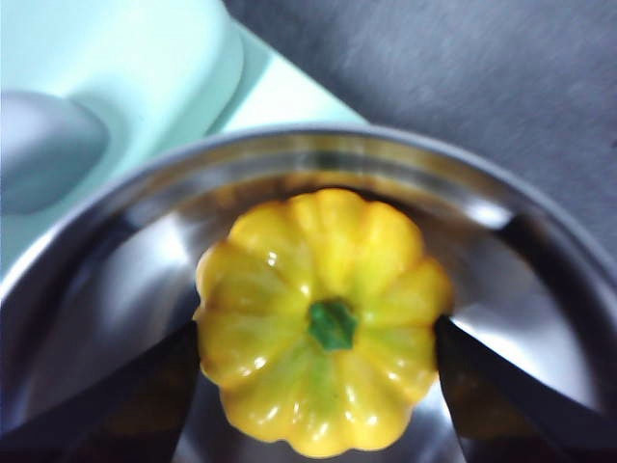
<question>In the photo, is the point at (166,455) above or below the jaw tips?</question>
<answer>below</answer>
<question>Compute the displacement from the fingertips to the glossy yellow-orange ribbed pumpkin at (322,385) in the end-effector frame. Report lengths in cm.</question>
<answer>right by 0.1 cm, then down by 0.9 cm, then back by 1.0 cm</answer>
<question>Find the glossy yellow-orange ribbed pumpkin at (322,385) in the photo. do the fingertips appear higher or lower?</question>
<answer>higher</answer>
